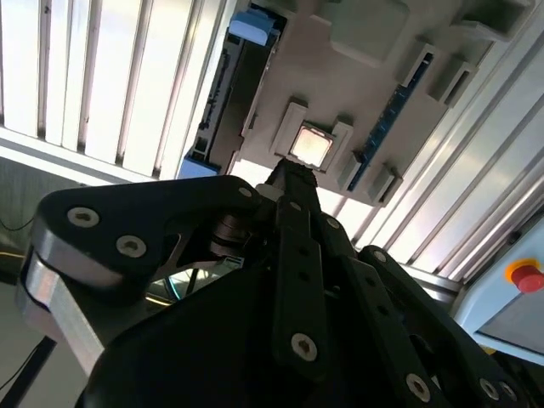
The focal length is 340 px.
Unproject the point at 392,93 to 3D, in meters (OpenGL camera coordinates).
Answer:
(0.109, 0.098, -0.301)

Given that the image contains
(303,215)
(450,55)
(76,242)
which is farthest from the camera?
(450,55)

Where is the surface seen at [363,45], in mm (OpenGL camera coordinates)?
(44, 74, -157)

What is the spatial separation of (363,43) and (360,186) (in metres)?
0.209

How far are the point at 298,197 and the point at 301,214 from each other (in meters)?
0.018

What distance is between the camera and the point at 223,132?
0.173 m

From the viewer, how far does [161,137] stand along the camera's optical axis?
342 millimetres

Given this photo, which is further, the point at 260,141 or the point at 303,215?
the point at 260,141

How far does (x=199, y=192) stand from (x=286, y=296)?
4.3 cm

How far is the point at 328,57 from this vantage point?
11.32 inches

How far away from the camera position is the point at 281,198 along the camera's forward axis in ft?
0.394

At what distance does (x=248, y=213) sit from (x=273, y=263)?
0.024 m

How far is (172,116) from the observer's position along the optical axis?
12.99 inches

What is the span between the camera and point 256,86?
161mm

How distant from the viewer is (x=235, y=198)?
10.7 centimetres

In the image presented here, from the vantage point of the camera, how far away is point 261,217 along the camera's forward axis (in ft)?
0.367

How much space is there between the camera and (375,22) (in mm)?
152

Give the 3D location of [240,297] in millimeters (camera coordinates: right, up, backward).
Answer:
(-7, -22, -79)

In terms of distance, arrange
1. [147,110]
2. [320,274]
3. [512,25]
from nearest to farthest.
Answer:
[320,274] < [512,25] < [147,110]

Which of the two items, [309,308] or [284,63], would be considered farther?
[284,63]

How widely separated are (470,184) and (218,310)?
1.204ft

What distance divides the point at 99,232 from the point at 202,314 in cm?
2.8
